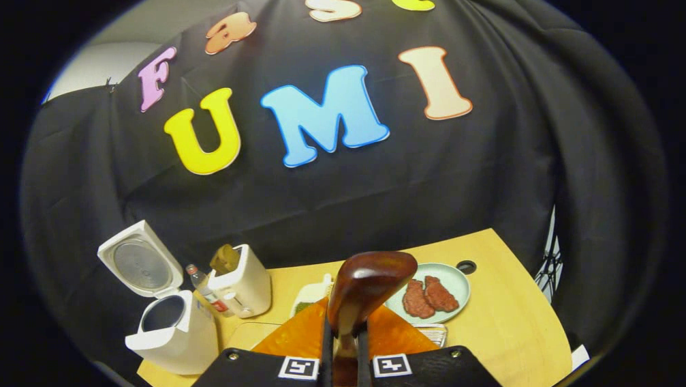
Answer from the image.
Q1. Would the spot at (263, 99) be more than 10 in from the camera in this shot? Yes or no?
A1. yes

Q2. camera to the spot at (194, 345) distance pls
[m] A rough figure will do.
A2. Somewhere near 0.28 m.

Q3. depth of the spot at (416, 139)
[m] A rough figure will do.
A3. It's roughly 0.64 m from the lens.

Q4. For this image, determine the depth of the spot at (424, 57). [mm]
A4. Maybe 547 mm.

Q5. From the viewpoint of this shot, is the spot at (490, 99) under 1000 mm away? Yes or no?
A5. yes

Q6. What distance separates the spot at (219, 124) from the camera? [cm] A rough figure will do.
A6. The depth is 64 cm.

